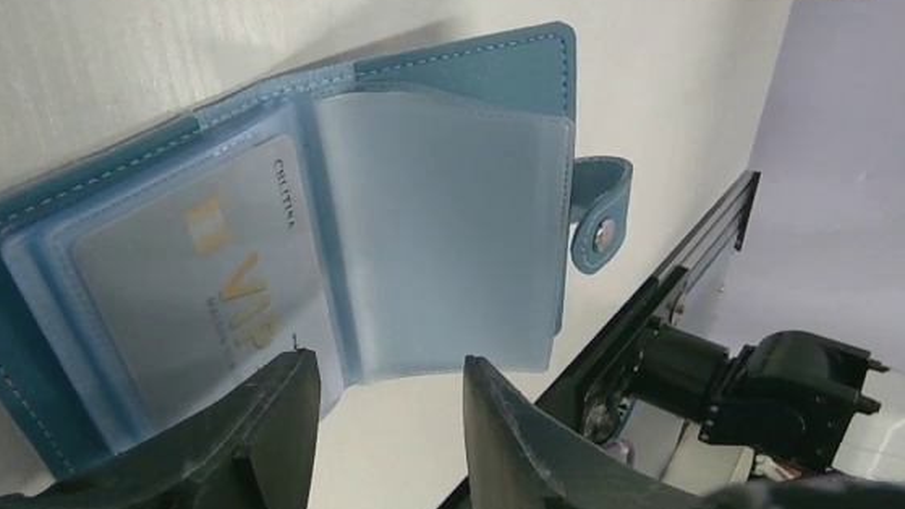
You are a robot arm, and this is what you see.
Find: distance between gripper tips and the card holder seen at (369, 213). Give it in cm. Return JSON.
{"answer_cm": 4.0}
